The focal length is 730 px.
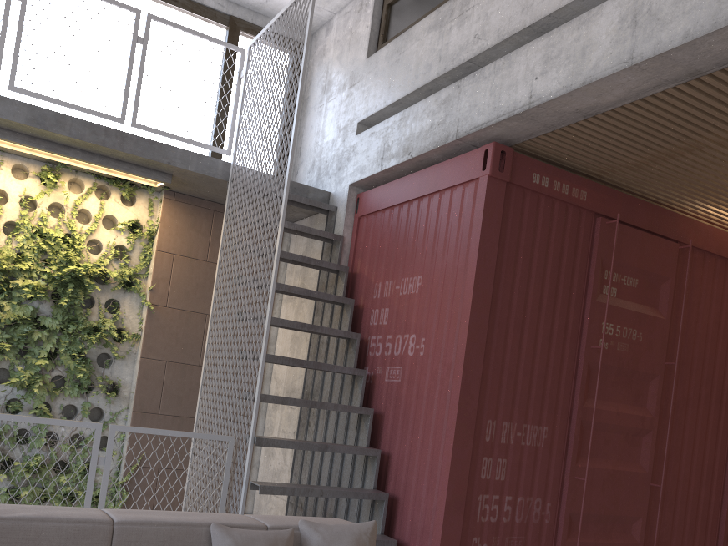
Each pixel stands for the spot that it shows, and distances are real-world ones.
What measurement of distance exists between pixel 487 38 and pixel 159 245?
3515 mm

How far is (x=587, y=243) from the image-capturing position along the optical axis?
543 cm

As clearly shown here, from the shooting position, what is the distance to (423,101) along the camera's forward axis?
5769 millimetres

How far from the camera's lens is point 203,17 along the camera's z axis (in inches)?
300

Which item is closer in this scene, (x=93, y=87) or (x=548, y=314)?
(x=548, y=314)

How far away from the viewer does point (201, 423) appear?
19.2 feet

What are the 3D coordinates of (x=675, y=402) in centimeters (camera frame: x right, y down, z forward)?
(253, 104, 580)

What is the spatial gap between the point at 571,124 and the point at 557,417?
2.01 metres

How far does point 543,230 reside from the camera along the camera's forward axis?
17.2 feet

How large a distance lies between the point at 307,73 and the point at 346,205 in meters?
2.12

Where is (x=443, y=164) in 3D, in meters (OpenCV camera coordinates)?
(0.59, -0.78, 5.51)

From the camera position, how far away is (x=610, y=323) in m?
5.43

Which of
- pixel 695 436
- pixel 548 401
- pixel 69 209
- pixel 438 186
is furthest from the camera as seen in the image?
pixel 69 209

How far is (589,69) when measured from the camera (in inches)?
165

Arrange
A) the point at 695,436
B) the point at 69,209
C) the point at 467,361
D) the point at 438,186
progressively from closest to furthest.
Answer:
1. the point at 467,361
2. the point at 438,186
3. the point at 695,436
4. the point at 69,209

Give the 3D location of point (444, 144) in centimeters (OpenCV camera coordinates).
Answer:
(58, -90, 538)

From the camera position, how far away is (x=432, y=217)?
553 centimetres

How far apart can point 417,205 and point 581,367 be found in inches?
68.9

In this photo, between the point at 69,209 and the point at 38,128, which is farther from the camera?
the point at 69,209

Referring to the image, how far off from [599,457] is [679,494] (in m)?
1.01

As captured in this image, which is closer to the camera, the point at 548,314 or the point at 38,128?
the point at 548,314

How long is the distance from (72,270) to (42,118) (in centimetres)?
139

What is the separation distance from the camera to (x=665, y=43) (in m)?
3.75
